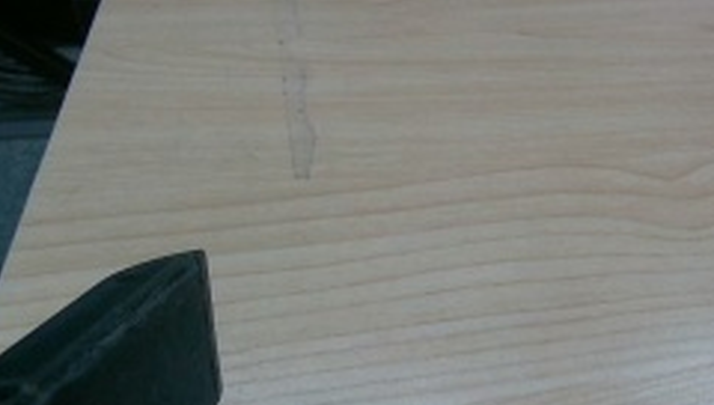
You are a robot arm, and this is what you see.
the point at column 304, row 326 depth value (centimeters) = 16.5
farther target (the point at column 379, row 171, the point at column 590, row 343) = point at column 379, row 171
the point at column 43, row 174 camera range (centimeters) = 22.0
lens-to-point at column 361, row 269 distance (centimeters) = 18.0
measured depth of the point at column 602, row 373 (centimeters) = 14.8
